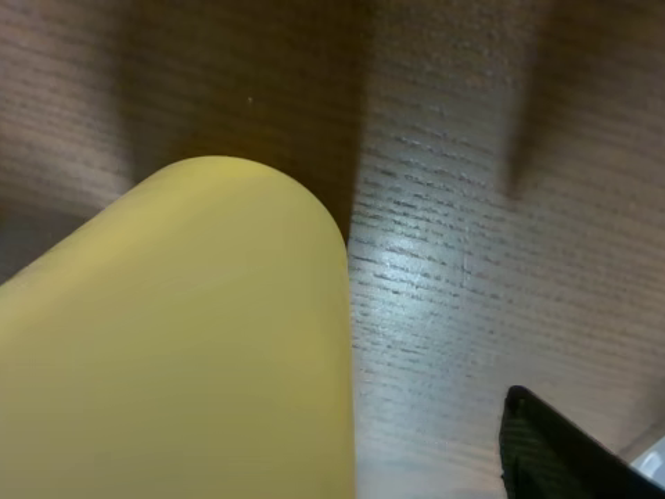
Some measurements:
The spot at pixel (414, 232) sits 11.4 centimeters from the camera.
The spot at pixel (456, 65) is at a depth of 8.8 centimeters.
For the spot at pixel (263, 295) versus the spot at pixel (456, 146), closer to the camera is the spot at pixel (263, 295).
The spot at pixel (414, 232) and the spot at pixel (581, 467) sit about 6.6 centimeters from each other.
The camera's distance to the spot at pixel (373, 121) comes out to 9.7 centimeters.
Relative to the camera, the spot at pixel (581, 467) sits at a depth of 5.8 centimeters.
